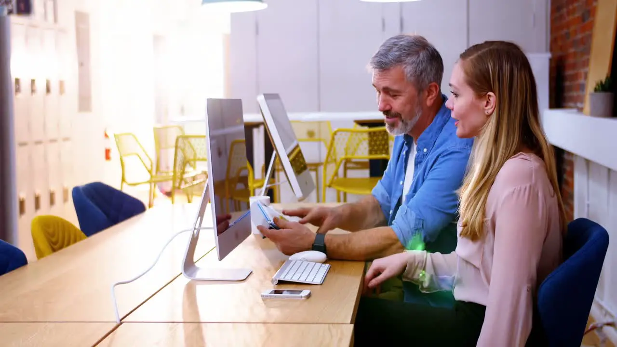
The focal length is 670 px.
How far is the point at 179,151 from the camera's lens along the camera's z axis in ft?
19.3

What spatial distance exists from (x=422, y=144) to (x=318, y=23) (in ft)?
17.0

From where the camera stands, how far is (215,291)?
65.2 inches

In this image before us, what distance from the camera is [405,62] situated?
2.22m

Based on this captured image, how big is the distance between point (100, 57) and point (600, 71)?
5.43 meters

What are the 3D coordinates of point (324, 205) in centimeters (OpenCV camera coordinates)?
(7, 14, 292)

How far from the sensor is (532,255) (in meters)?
1.42

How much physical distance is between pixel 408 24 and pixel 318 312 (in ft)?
19.7

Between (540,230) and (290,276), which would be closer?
(540,230)

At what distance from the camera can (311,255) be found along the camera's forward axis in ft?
6.27

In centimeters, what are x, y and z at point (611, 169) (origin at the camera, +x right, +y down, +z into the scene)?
(143, -2, 315)

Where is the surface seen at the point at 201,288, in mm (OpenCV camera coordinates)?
(-269, 290, 1691)

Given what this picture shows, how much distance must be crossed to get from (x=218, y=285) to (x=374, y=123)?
3902 mm

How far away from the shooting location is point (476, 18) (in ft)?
22.8

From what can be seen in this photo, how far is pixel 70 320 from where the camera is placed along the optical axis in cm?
146

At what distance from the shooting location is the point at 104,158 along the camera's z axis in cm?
712

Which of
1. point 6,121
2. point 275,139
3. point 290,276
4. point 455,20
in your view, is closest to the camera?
point 290,276

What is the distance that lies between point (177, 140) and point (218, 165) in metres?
3.77

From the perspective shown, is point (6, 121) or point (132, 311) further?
point (6, 121)

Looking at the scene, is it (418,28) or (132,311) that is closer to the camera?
(132,311)

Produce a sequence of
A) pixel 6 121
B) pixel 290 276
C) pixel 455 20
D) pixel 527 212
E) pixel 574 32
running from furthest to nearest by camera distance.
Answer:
pixel 455 20 > pixel 574 32 > pixel 6 121 > pixel 290 276 > pixel 527 212

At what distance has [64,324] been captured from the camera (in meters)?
1.44

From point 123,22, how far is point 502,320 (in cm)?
768
